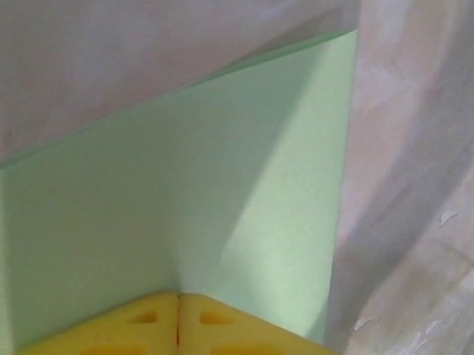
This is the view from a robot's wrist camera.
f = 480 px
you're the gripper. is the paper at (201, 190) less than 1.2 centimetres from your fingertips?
No.
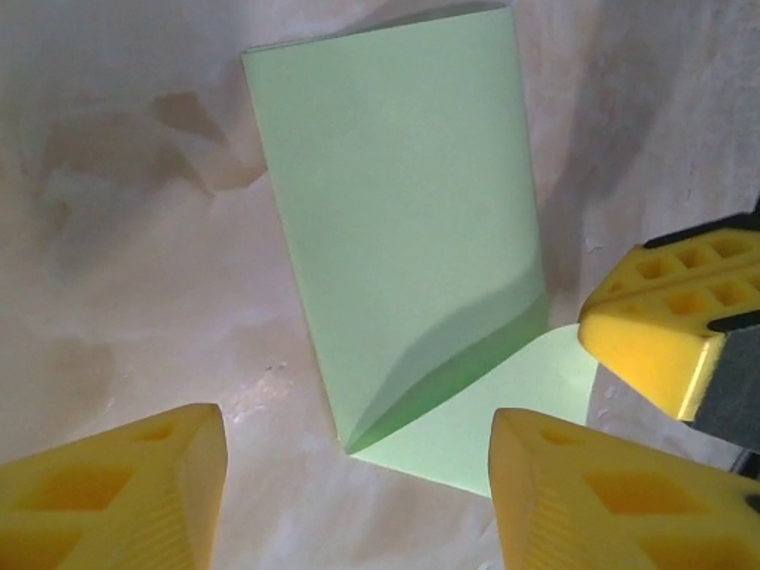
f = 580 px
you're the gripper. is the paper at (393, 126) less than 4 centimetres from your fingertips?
No.
